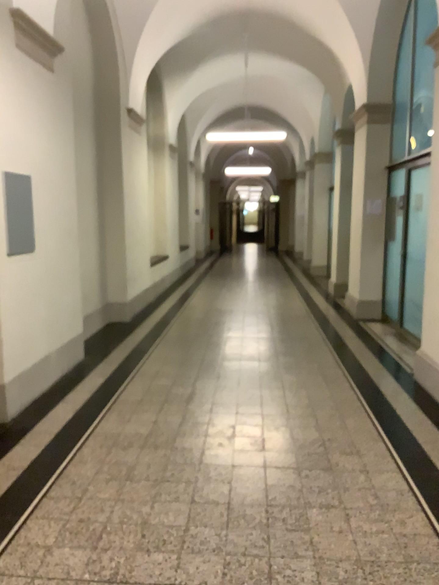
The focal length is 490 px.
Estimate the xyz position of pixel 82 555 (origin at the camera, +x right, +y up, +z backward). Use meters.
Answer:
(-0.62, -1.22, -2.23)

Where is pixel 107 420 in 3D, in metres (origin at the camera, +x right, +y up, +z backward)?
(-0.83, -1.00, -3.66)

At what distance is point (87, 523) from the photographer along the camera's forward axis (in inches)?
96.4

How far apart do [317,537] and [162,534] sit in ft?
2.44

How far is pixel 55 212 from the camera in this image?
443cm

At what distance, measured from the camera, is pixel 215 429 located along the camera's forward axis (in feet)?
11.6

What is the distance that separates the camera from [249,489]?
2.77 meters

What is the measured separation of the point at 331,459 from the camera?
3.10m

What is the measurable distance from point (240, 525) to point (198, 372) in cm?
234

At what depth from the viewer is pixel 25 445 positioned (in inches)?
129

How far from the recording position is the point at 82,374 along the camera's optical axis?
4.66m

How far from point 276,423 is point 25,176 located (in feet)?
8.75

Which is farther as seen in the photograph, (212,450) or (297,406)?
(297,406)

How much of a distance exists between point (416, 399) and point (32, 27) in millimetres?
4320

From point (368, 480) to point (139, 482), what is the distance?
1.32 metres

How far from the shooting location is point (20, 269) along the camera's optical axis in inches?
149

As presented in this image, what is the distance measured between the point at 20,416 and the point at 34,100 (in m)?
2.50

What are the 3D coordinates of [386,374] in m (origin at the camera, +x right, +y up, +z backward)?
(1.59, -0.84, -4.67)

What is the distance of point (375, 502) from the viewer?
2627 mm
